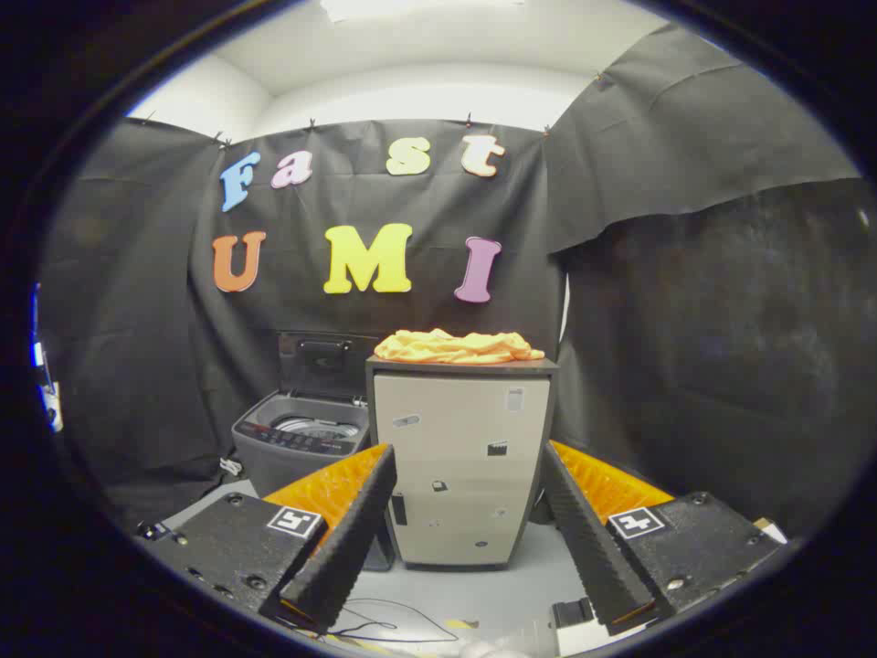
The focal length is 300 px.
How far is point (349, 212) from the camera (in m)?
1.034
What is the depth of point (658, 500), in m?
0.080
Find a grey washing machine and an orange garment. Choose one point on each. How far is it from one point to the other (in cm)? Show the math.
Grey washing machine: pixel (317, 414), depth: about 80.9 cm
Orange garment: pixel (411, 345), depth: about 60.6 cm
Gap across the image: about 45.6 cm
Depth gap = 80.9 - 60.6 = 20.3 cm
Distance = sqrt(gap across the image^2 + depth gap^2) = sqrt(45.6^2 + 20.3^2) = 49.9 cm
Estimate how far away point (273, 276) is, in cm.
102.4
